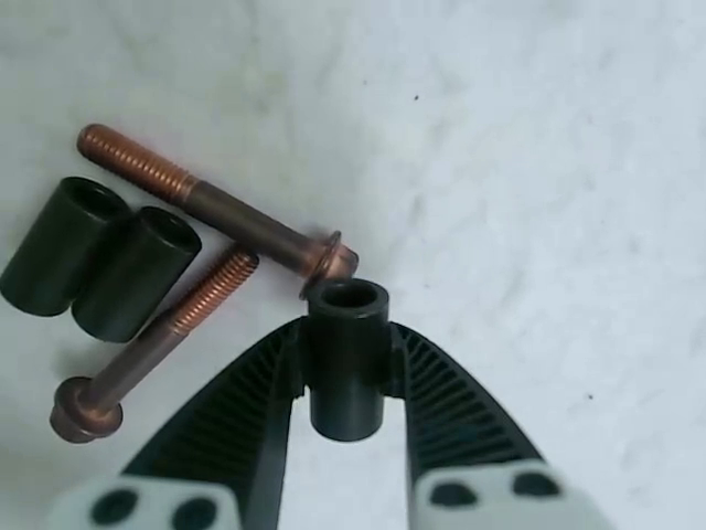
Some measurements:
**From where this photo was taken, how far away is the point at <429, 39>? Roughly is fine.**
Roughly 12 centimeters

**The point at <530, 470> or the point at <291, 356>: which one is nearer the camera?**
The point at <530, 470>

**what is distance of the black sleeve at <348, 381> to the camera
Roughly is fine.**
Roughly 12 centimeters

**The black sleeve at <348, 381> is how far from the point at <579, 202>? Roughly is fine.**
Roughly 8 centimeters

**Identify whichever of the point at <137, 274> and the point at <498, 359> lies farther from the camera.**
The point at <498, 359>

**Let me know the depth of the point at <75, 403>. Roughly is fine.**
Roughly 14 centimeters

